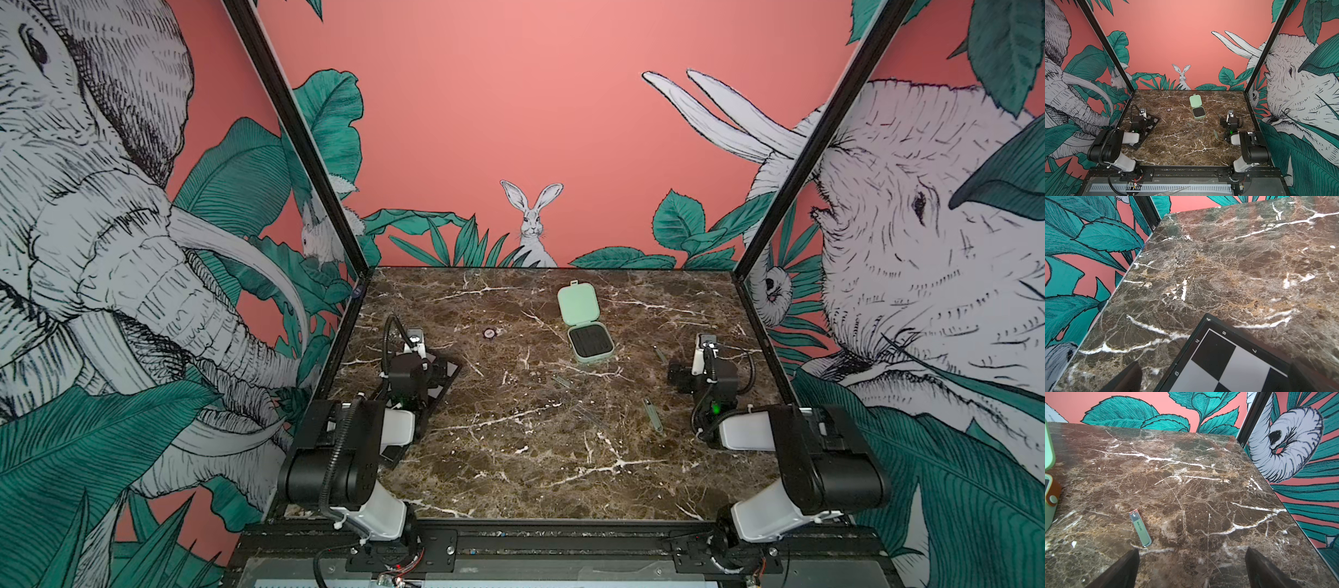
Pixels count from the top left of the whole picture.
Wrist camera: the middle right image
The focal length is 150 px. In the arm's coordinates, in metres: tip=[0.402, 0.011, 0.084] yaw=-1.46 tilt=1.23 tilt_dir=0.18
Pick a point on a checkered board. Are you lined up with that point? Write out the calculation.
Checkered board: at (1219, 376)
Where the gripper would land, going straight down: (1223, 384)
Error right in the picture ≈ -0.004 m
Error up in the picture ≈ 0.006 m
Picture right, in the arm's axes = (cos(yaw), sin(yaw)) = (cos(-1.46), sin(-1.46)) = (0.111, -0.994)
Picture up, in the arm's axes = (-sin(yaw), cos(yaw)) = (0.994, 0.111)
Move = error right · picture right + error up · picture up = -0.004 · (0.111, -0.994) + 0.006 · (0.994, 0.111) = (0.006, 0.005) m
New position = tip + move = (0.402, 0.011) + (0.006, 0.005) = (0.408, 0.016) m
Length of the move = √(0.006² + 0.005²) = 0.008 m
Lined up (within 0.02 m)? 0.008 < 0.02, so yes
